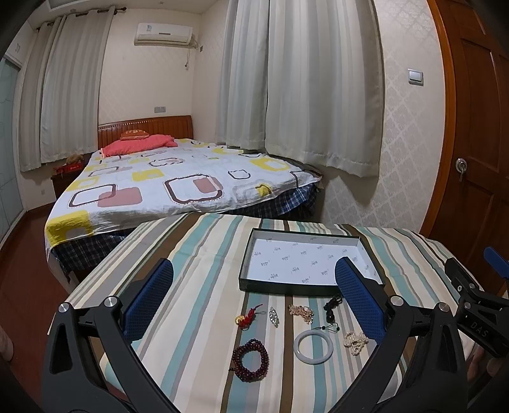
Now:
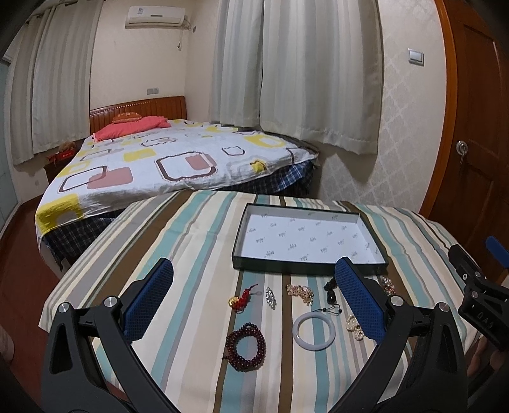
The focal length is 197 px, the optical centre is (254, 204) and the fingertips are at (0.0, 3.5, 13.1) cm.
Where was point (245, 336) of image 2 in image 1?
[250, 351]
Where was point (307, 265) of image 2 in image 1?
[309, 287]
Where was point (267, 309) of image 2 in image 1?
[270, 327]
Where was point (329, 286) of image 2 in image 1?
[328, 306]
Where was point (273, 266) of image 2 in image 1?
[276, 288]
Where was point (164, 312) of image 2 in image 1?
[174, 328]
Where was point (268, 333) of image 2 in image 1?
[271, 348]
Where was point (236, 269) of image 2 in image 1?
[242, 291]
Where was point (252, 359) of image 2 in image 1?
[256, 370]
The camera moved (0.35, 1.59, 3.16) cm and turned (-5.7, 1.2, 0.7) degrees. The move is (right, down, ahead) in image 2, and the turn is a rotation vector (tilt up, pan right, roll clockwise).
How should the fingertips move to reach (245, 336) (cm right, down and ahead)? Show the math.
Match in image 1: (250, 351)
Lens distortion: too large to triangulate
Estimated depth: about 24.3 cm
Right of the camera: about -1.3 cm
Down from the camera: about 19.6 cm
Offset = (right, down, depth) - fingertips = (-1.3, 19.6, 24.3) - (0.0, 3.5, 13.1) = (-1.3, 16.1, 11.2) cm
If I closed now, would that point be between the fingertips? no
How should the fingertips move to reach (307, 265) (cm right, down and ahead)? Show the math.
Match in image 1: (309, 287)
Lens distortion: small
Corrected for the turn = (309, 287) rotated by (5.7, -1.2, -0.7) degrees = (304, 264)
Shift in x = 304 - 307 = -3 px, too small to triangulate
Estimated depth: about 34.5 cm
Right of the camera: about 9.9 cm
Down from the camera: about 11.4 cm
Offset = (right, down, depth) - fingertips = (9.9, 11.4, 34.5) - (0.0, 3.5, 13.1) = (9.9, 7.9, 21.4) cm
If I closed now, would that point be between the fingertips? no
